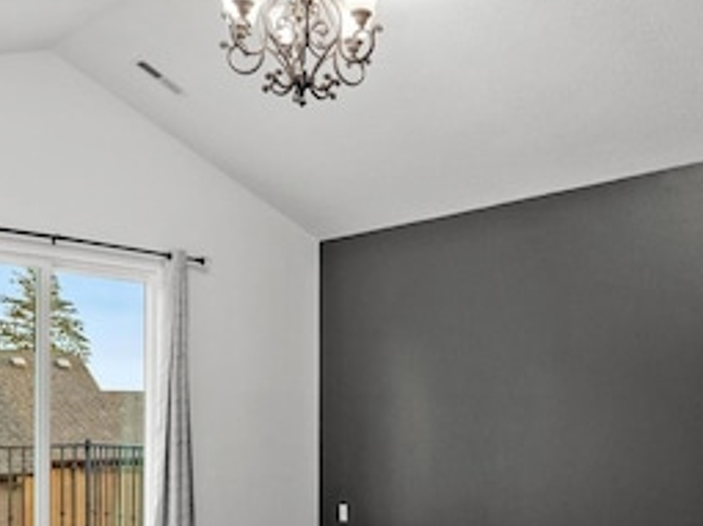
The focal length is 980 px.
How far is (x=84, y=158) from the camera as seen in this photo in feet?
21.0

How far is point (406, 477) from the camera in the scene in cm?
666

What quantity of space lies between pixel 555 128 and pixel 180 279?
2.70 metres

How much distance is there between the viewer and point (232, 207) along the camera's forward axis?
7127 mm

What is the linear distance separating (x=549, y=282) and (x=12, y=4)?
3325 mm

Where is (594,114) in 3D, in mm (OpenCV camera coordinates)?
(1300, -782, 5258)

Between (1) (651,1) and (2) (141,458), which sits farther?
(2) (141,458)

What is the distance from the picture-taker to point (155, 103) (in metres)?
6.50

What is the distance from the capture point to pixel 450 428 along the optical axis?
6.43m

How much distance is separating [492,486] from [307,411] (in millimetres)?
1801

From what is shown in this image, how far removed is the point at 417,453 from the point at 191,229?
7.16ft

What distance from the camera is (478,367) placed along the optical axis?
6328 mm

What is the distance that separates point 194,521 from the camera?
21.2 ft

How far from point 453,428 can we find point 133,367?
2179 millimetres

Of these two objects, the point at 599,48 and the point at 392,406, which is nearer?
the point at 599,48

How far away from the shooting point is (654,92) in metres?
4.94

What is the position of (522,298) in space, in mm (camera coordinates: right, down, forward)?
(1085, 234, 6131)

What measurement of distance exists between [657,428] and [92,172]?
3.82 m

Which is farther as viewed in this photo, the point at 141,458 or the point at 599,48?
the point at 141,458

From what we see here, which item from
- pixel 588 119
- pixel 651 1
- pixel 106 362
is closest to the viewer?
pixel 651 1

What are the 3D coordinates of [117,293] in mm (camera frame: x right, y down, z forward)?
(-1534, 218, 6582)

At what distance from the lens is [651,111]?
509 centimetres

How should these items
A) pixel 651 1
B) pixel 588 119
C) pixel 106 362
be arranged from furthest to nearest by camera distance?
pixel 106 362, pixel 588 119, pixel 651 1
